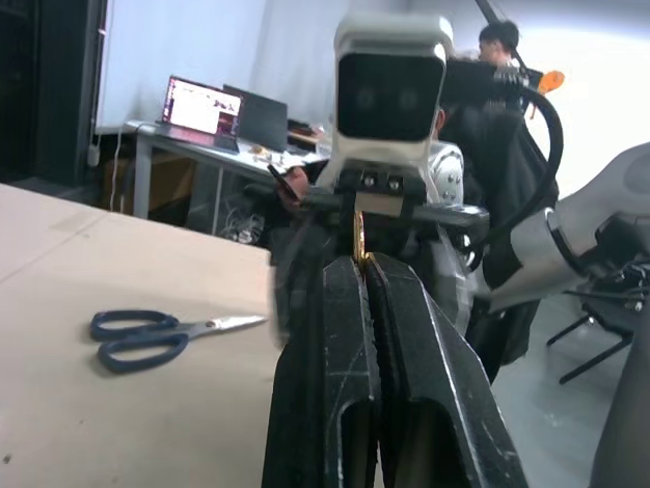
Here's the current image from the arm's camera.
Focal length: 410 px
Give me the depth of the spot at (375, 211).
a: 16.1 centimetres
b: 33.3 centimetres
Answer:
a
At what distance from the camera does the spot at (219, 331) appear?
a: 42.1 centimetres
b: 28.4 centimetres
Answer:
a
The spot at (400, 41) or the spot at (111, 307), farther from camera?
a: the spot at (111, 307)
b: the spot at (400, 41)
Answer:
a
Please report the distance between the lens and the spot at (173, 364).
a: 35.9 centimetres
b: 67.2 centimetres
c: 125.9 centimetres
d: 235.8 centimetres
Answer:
a
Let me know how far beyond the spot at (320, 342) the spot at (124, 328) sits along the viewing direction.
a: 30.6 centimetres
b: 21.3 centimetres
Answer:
a
